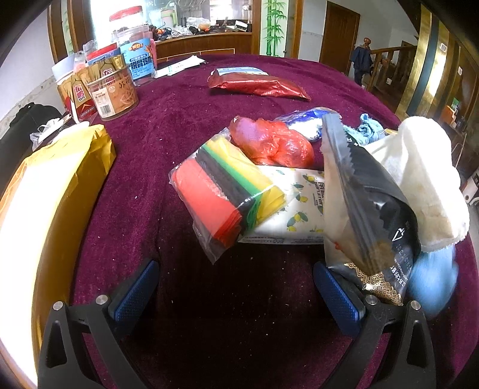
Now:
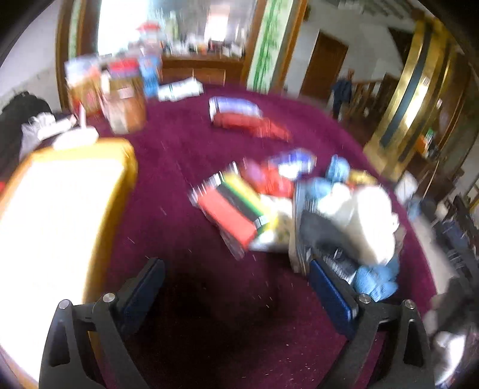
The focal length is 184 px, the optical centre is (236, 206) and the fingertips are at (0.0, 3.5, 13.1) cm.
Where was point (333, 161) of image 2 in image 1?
[362, 119]
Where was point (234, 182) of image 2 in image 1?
[217, 146]
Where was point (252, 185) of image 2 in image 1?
[247, 149]
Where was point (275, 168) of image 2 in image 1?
[282, 122]
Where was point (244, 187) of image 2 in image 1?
[233, 152]
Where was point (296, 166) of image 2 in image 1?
[315, 121]
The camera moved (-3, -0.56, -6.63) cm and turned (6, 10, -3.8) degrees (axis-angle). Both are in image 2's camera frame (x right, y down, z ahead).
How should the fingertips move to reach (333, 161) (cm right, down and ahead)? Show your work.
Match in image 1: (362, 119)
Lens distortion: too large to triangulate
Estimated depth ~ 27.1 cm
Right of the camera ~ 16.1 cm
Down from the camera ~ -7.6 cm
Offset = (right, down, depth) - fingertips = (16.1, -7.6, 27.1) - (0.0, 3.5, 13.1) = (16.1, -11.1, 14.0) cm
Between the fingers? no
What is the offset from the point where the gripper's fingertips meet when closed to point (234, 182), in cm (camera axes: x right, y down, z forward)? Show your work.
Match in image 1: (217, 146)
Lens distortion: small
Without the rotation = (217, 146) rotated by (-6, -10, 3.8) degrees = (188, 163)
Disparity in x = 188 - 234 = -46 px
Pixels from centre = 188 - 236 = -48 px
Depth = (focal length * move right - pixels from centre * move ahead) / disparity = (184 * (-3) - (-48) * (-6.63)) / (-46) = (-552 - 318.24) / (-46) = -870.24 / (-46) = 18.9 cm
Right of the camera = (x - centre x) * depth / focal length = (234 - 236) * 18.9 / 184 = -0.2 cm
Down from the camera = (y - centre y) * depth / focal length = (182 - 206) * 18.9 / 184 = -2.5 cm
Offset = (right, down, depth) - fingertips = (-0.2, -2.5, 18.9) - (0.0, 3.5, 13.1) = (-0.2, -6.0, 5.8) cm
Between the fingers? no
